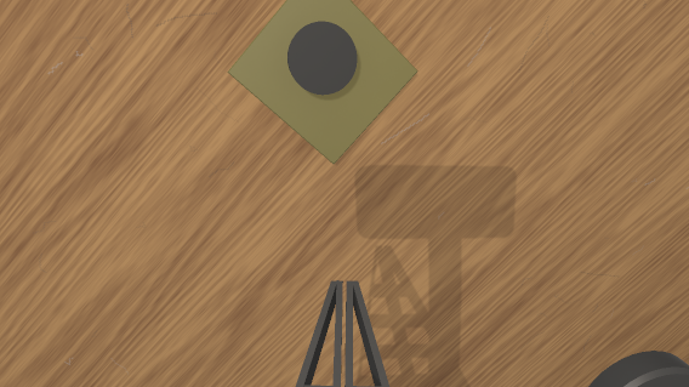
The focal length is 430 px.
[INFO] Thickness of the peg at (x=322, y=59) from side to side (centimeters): 3.0
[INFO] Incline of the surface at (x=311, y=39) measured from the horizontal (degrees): 0
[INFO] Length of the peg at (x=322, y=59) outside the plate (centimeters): 1.2
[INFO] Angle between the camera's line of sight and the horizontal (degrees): 71
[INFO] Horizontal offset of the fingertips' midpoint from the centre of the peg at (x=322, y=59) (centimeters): 6.0
